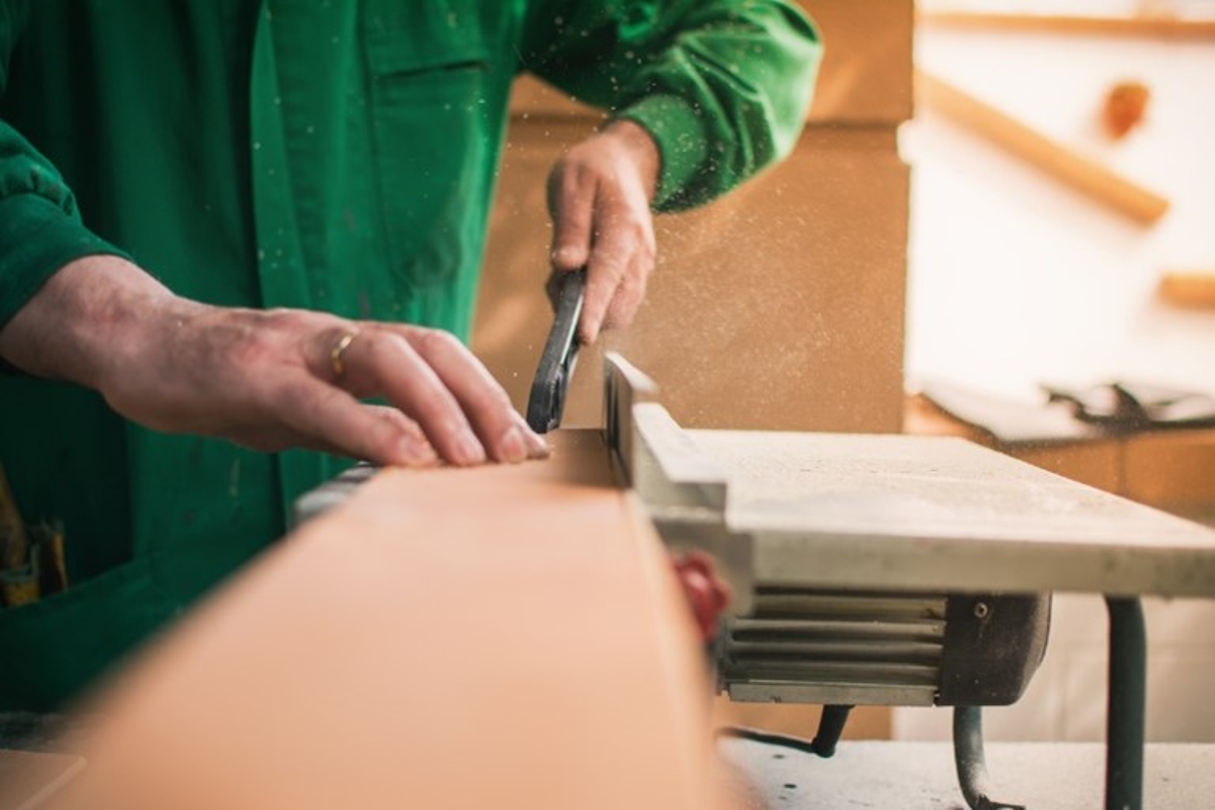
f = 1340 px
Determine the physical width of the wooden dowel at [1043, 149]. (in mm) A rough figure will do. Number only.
37
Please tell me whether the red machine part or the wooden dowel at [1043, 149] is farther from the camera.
wooden dowel
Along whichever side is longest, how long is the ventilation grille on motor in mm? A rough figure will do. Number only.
150
